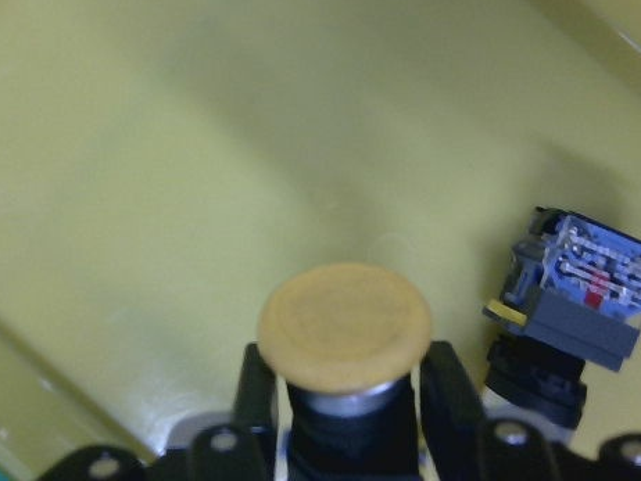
Camera-to-yellow cap seen at x=344, y=327 range, in inches? Tell me briefly. About 6 in from the camera.
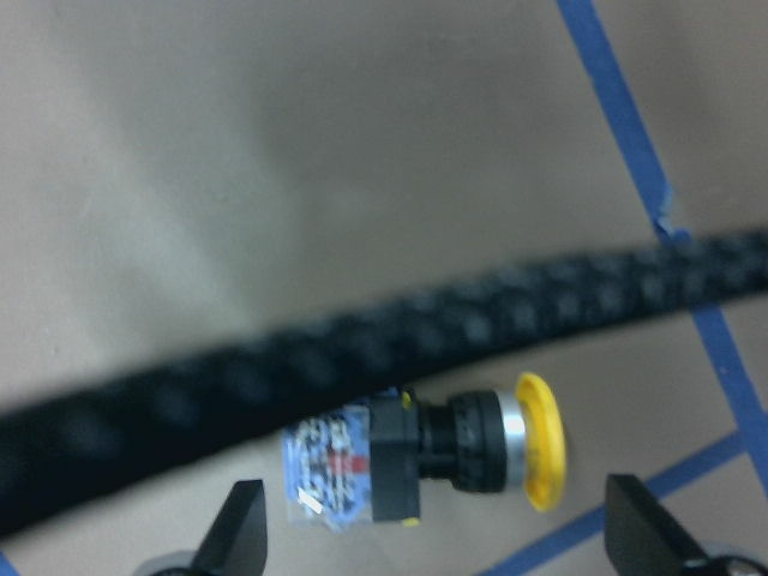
Camera-to-yellow cap seen at x=545, y=438 range, in inches? Tell me briefly. About 6 in from the camera.
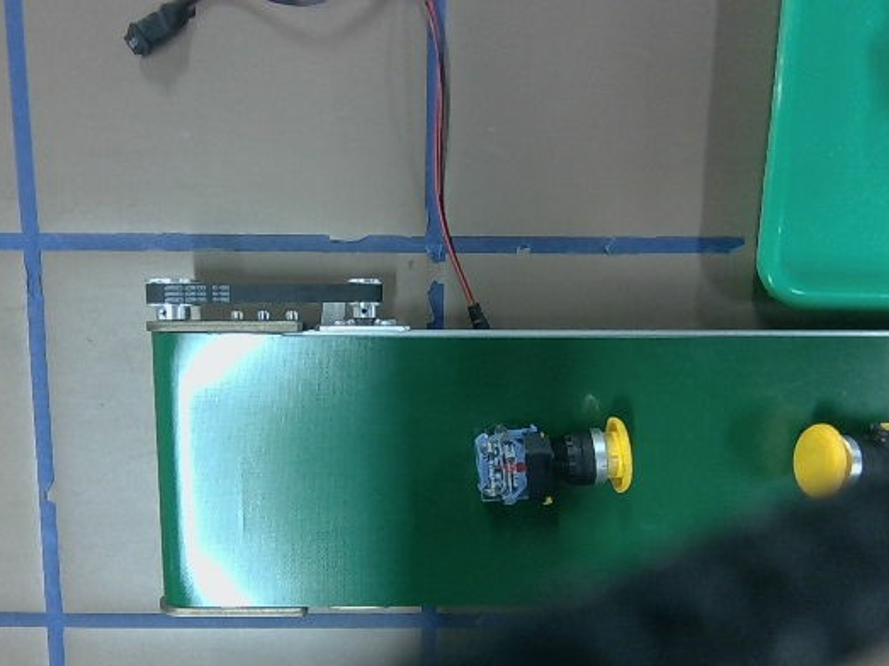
Camera-to-yellow cap seen at x=820, y=457 range, in inches? Tell me briefly. About 16 in from the camera.
